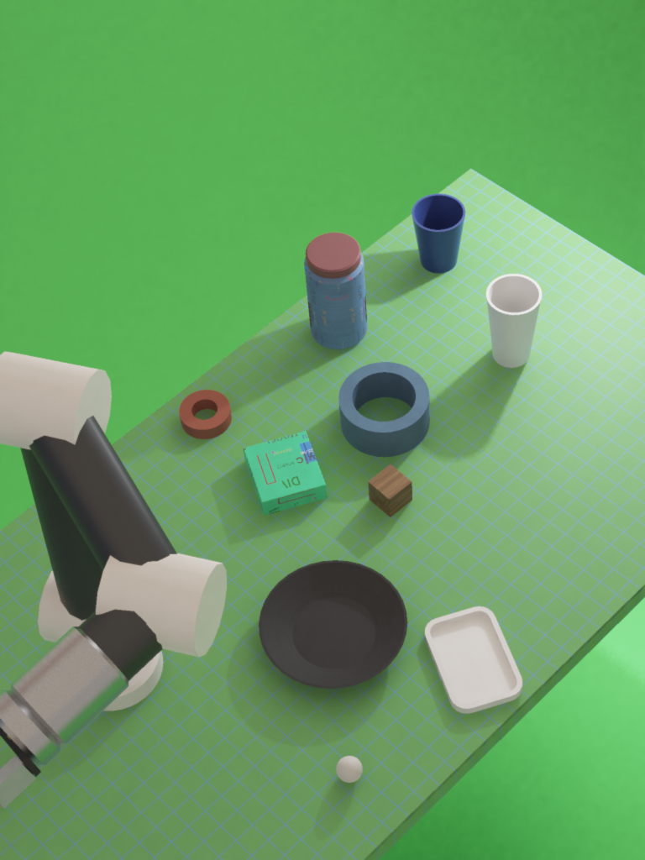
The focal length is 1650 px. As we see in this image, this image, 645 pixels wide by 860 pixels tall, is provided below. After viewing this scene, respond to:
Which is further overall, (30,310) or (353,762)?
(30,310)

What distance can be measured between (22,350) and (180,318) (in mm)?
290

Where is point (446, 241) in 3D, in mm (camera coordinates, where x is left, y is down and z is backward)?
(-157, -239, -2089)

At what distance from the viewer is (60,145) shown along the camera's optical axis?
3307 mm

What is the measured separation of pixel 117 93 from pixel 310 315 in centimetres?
150.6

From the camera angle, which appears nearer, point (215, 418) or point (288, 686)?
point (288, 686)

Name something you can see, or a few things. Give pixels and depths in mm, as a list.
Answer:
- ball (349,768): 1691 mm
- jar (336,291): 1983 mm

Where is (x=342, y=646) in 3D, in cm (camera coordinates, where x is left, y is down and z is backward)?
(-2.2, 23.7, -180.6)

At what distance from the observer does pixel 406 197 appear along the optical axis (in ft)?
10.356

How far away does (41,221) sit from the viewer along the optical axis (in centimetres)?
317.7

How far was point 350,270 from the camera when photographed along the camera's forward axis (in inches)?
77.51

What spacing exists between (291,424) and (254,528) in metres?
0.158

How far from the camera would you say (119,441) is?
2006 millimetres

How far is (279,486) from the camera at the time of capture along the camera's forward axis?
6.286 feet

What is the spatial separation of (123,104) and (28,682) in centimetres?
217.1

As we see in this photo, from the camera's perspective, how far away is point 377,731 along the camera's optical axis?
1.745 metres

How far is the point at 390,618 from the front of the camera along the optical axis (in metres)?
1.812

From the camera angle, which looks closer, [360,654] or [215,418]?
[360,654]
